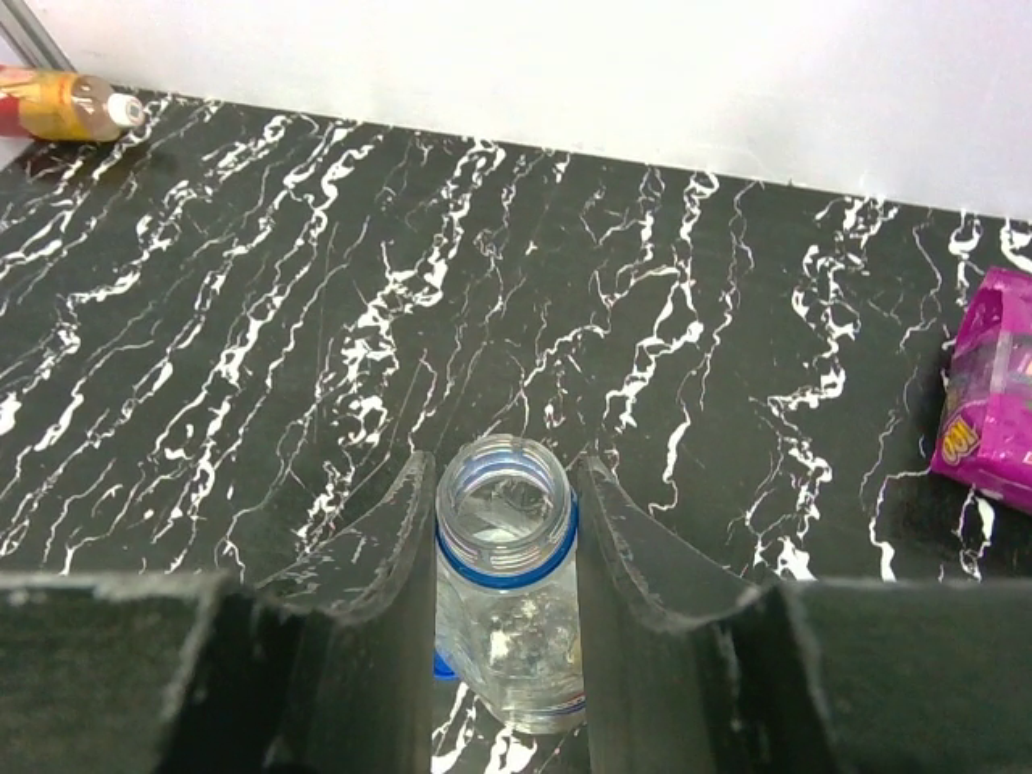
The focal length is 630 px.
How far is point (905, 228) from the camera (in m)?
0.53
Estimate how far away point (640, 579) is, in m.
0.08
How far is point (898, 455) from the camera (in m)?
0.43
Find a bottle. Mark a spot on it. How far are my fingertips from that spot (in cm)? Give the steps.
Where the fingertips would meet: pixel (514, 476), depth: about 14.9 cm
Bottle: pixel (44, 104), depth: about 64.0 cm
Ahead = object depth - fingertip depth = 64.0 - 14.9 = 49.1 cm
Right of the fingertips: about -48.8 cm
Down from the fingertips: about -31.6 cm
Straight-line distance = sqrt(ahead^2 + right^2 + down^2) = sqrt(49.1^2 + (-48.8)^2 + (-31.6)^2) = 76.1 cm
